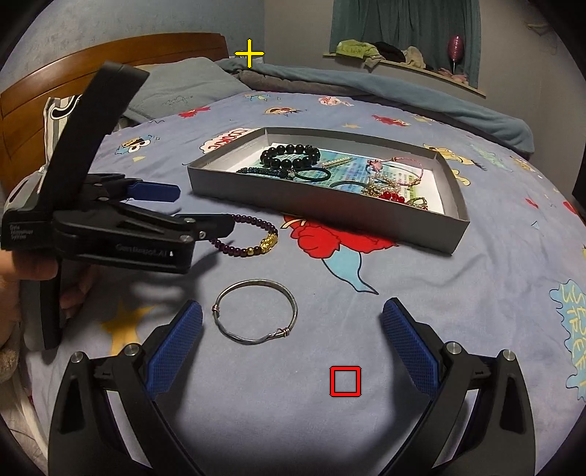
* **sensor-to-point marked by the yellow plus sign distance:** 1586 millimeters
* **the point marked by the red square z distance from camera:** 92 millimeters
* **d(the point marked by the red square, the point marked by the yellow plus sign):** 2420 millimeters
